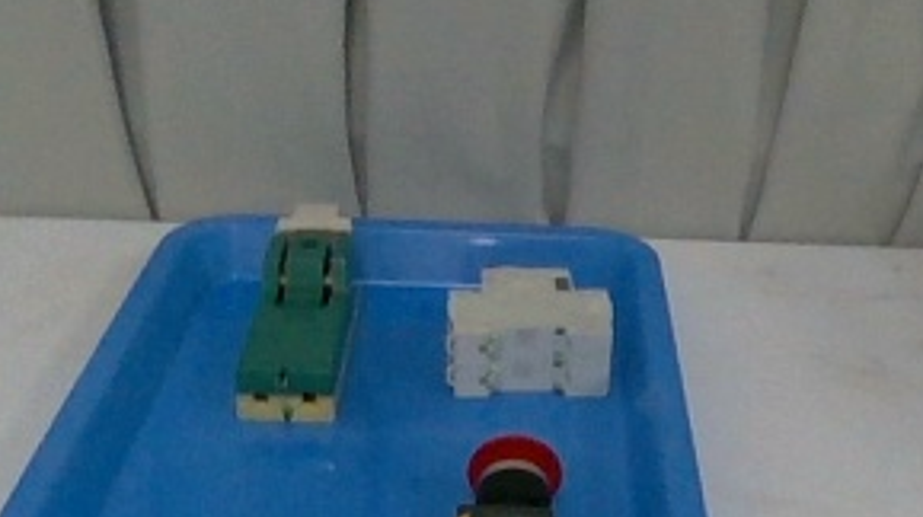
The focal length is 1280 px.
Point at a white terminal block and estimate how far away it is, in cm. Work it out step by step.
Location: (525, 330)
Edge pixels: (451, 333), (611, 333)
Apparent size = 611 - 451 = 160 px
Real size ≈ 7.3 cm
Distance = focal length × real size / apparent size = 1280 × 7.3 / 160 = 58.4 cm
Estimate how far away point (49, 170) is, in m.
0.714
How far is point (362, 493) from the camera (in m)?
0.537
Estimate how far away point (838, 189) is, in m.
0.727
